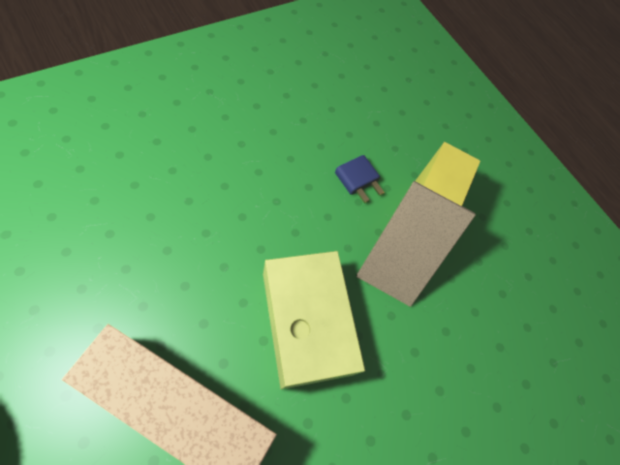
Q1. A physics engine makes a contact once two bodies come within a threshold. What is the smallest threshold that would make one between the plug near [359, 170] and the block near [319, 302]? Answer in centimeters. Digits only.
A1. 8.8

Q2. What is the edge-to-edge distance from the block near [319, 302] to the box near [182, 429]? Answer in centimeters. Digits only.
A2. 3.6

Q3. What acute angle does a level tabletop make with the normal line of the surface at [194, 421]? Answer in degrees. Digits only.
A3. 90

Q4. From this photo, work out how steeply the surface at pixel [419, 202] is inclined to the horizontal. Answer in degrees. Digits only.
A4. 50

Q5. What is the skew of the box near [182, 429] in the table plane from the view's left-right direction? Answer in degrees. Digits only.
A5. 30

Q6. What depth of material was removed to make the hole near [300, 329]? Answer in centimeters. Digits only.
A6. 0.8

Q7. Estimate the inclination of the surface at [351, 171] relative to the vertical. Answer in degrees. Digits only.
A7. 89

